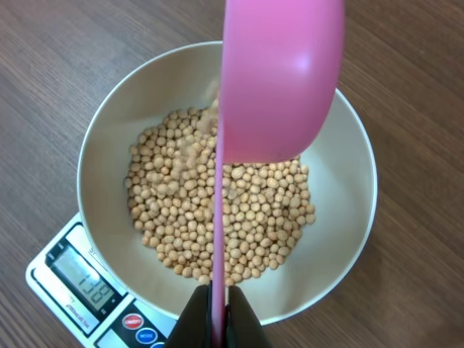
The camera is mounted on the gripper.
**Measuring distance in pixels from the image's bottom edge, which of the pink scoop at x=284, y=33 or the display at x=91, y=286 is farther?**
The pink scoop

**Would the pink scoop at x=284, y=33 need a longer hook than the display at x=91, y=286 to pull it in to the camera?**
No

